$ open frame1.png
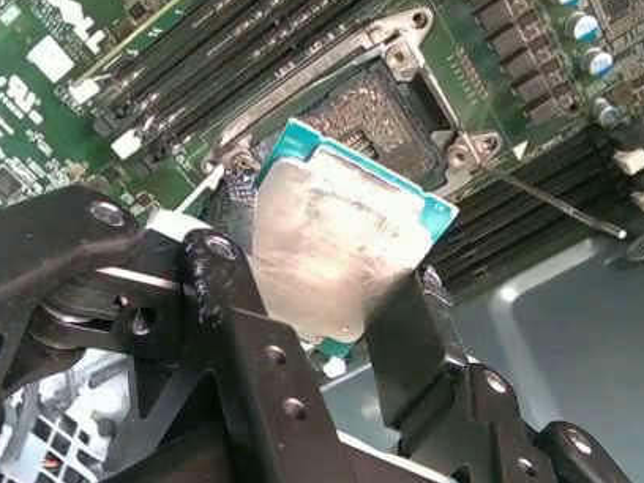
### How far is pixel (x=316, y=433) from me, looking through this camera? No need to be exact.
Approximately 0.08 meters

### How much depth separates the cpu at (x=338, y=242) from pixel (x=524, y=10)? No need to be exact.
Approximately 0.08 meters

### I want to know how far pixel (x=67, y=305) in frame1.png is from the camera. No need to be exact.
Approximately 0.10 meters

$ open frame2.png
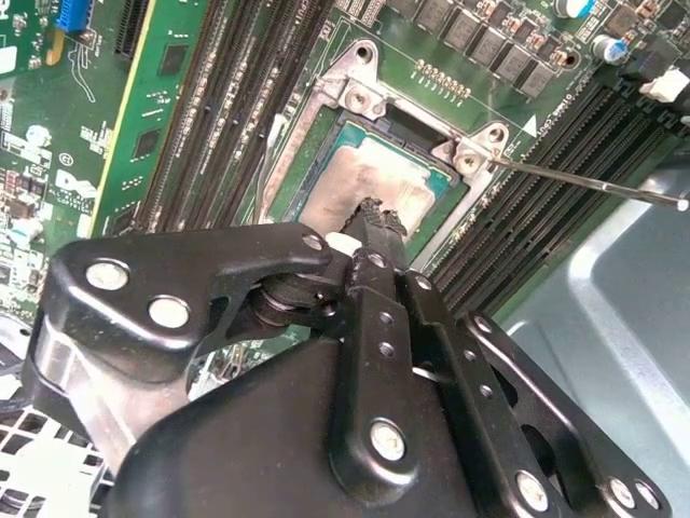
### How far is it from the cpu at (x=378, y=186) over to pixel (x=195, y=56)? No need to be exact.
Approximately 0.08 meters

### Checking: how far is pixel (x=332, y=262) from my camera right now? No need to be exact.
Approximately 0.12 meters

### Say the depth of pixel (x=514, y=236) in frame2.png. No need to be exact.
Approximately 0.18 meters

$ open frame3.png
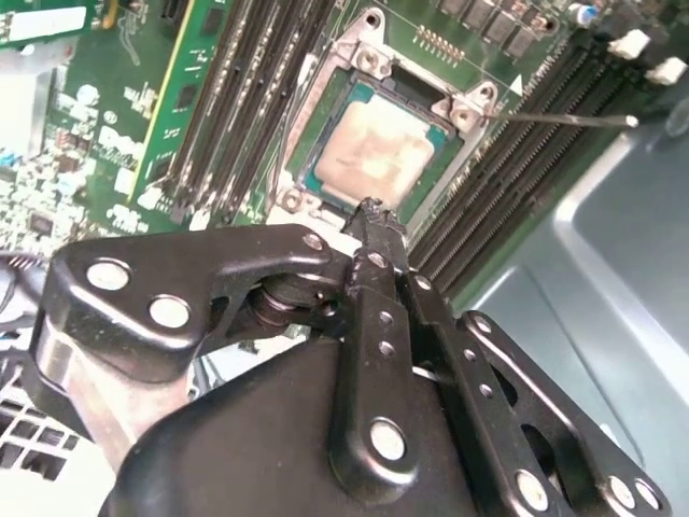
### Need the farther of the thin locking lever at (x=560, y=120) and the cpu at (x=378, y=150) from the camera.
The cpu

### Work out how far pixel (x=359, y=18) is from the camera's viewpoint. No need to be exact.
Approximately 0.16 meters

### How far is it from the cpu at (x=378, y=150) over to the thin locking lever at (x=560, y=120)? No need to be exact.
Approximately 0.07 meters

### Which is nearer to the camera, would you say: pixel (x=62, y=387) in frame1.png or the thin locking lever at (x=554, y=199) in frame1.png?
The thin locking lever at (x=554, y=199) in frame1.png

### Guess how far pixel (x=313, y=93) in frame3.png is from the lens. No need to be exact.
Approximately 0.18 meters

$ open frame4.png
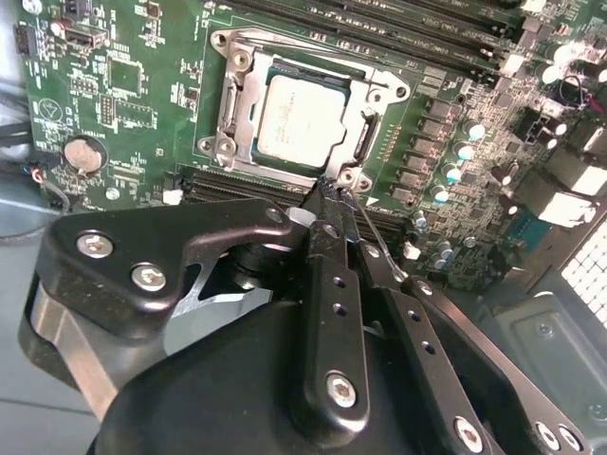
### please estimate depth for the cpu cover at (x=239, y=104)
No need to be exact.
Approximately 0.19 meters

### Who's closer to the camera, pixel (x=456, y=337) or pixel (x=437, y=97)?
Pixel (x=456, y=337)

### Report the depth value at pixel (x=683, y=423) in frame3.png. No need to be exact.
Approximately 0.12 meters

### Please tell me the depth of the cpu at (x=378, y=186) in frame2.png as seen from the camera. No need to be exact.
Approximately 0.16 meters

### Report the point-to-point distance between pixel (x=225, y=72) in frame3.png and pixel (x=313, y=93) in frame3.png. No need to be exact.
Approximately 0.04 meters

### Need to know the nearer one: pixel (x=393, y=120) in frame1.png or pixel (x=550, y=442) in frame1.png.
Pixel (x=550, y=442) in frame1.png

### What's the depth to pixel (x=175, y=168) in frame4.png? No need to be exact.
Approximately 0.22 meters

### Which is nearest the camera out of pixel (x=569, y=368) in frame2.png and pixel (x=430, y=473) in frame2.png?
Pixel (x=430, y=473) in frame2.png

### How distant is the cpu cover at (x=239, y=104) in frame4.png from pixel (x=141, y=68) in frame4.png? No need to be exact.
Approximately 0.05 meters

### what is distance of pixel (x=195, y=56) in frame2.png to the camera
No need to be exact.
Approximately 0.14 meters

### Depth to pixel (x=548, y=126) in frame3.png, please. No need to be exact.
Approximately 0.19 meters

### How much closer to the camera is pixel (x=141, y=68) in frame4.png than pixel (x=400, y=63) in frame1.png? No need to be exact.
0.04 meters

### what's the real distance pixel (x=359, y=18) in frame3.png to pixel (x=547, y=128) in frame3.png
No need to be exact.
Approximately 0.09 meters

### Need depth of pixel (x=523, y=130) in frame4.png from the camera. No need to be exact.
Approximately 0.20 meters

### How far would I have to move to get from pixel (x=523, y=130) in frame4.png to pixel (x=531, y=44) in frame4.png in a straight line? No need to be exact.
Approximately 0.05 meters

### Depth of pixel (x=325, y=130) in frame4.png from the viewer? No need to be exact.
Approximately 0.20 meters

